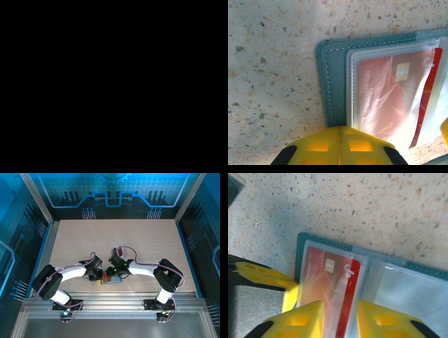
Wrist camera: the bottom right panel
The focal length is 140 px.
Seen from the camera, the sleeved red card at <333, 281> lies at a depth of twelve centimetres.
